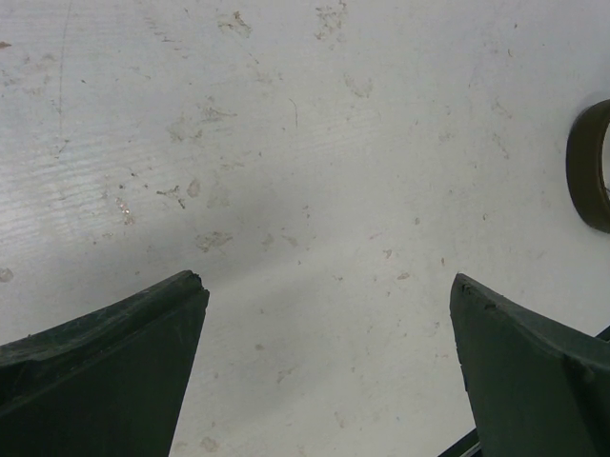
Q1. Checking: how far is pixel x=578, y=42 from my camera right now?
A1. around 414mm

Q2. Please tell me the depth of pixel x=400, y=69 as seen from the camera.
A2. around 314mm

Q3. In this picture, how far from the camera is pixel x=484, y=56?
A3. around 353mm

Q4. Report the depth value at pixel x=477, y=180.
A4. around 349mm

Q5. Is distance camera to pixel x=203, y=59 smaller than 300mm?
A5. yep

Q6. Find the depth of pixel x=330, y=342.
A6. around 286mm

